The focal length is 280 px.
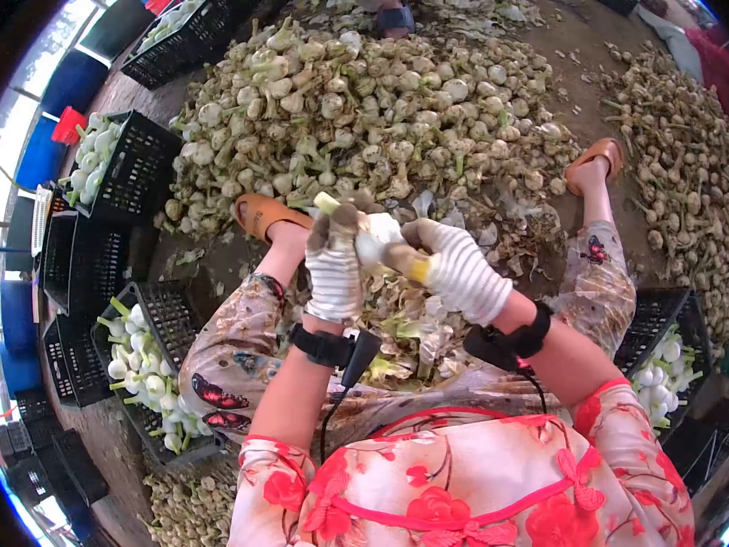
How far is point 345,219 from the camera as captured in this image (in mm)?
267

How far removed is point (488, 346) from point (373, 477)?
0.583ft

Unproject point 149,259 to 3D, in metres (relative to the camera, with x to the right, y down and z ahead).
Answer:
(-0.717, -0.057, 0.727)

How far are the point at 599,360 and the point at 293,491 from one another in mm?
342

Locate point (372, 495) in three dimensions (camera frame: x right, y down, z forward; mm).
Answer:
(3, 172, 167)

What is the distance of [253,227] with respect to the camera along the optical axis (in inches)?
25.05

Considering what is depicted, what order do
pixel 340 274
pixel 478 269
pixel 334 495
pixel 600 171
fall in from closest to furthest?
pixel 334 495 → pixel 478 269 → pixel 340 274 → pixel 600 171

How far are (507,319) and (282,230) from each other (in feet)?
1.655

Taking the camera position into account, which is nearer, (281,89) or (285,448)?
(285,448)

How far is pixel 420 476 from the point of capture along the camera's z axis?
0.178 meters

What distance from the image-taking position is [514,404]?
299 millimetres

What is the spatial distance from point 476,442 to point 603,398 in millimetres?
153

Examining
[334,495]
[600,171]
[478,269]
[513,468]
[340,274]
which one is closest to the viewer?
[513,468]

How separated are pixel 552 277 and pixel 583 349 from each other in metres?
0.441

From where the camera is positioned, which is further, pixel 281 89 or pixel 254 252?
pixel 254 252

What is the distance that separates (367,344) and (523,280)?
1.546ft

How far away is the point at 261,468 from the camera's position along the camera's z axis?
0.222 m

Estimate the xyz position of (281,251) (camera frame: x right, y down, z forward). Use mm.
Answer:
(-177, -48, 578)

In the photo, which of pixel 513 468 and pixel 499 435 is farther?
pixel 499 435

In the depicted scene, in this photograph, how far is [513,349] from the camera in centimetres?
25.4

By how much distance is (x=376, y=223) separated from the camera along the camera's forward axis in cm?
28.5

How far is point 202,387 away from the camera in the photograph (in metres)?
0.329

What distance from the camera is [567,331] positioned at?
22.7cm
